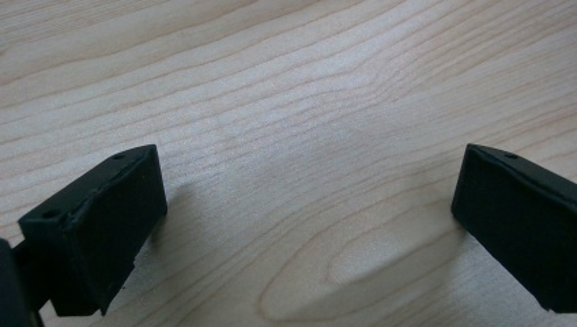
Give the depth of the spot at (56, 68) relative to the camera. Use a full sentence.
Measured from the camera, the spot at (56, 68) is 11.4 centimetres away.
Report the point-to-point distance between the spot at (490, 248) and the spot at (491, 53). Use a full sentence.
Measured point to point, the spot at (490, 248) and the spot at (491, 53) are 8.9 centimetres apart.
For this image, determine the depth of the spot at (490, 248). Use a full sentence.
The spot at (490, 248) appears at a camera distance of 7.5 centimetres.
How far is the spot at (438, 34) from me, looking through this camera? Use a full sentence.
The camera's distance to the spot at (438, 34) comes out to 12.6 centimetres.
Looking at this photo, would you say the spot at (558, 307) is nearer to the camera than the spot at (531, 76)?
yes
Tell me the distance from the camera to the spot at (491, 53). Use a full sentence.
From the lens, the spot at (491, 53) is about 12.2 centimetres away.
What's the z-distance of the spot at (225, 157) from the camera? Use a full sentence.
The camera is separated from the spot at (225, 157) by 10.3 centimetres.
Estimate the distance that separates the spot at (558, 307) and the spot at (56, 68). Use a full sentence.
The segment joining the spot at (558, 307) and the spot at (56, 68) has a length of 16.9 centimetres.
